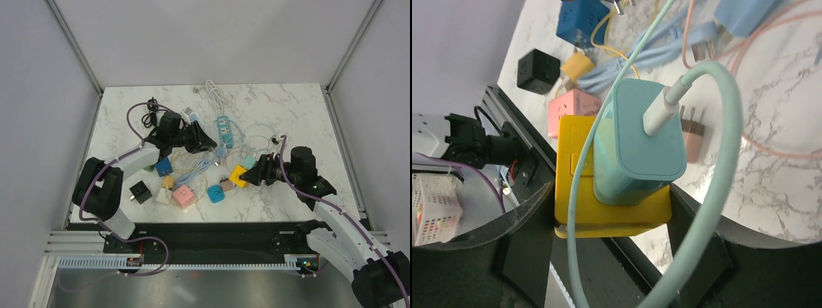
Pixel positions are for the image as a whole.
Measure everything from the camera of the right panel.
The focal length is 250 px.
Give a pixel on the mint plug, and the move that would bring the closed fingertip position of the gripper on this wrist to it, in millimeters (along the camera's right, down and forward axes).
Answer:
(636,138), offset (9, -27, -59)

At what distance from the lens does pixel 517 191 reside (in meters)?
0.533

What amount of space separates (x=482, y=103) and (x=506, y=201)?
1.196ft

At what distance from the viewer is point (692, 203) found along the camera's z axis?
0.109 m

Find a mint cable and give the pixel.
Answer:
[730, 147]

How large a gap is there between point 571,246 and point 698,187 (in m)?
0.196

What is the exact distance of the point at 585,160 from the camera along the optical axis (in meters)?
0.126

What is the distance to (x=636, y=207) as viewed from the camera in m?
0.122

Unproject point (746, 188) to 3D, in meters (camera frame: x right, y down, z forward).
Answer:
(0.126, 0.033, 0.240)

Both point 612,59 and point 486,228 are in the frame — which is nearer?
point 486,228

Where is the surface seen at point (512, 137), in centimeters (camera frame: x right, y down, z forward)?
(-23.1, -3.8, 56.0)

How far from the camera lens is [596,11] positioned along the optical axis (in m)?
0.386

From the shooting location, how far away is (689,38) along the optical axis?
264mm

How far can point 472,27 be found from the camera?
653 millimetres

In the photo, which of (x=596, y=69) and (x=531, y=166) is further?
(x=531, y=166)

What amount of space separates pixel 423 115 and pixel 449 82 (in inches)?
12.97

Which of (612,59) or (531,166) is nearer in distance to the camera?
(612,59)

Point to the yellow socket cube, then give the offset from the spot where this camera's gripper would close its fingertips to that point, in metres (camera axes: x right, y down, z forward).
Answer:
(572, 157), offset (-0.020, -0.019, -0.023)

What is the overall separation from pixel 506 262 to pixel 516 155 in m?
0.498

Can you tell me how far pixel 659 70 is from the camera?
327 millimetres
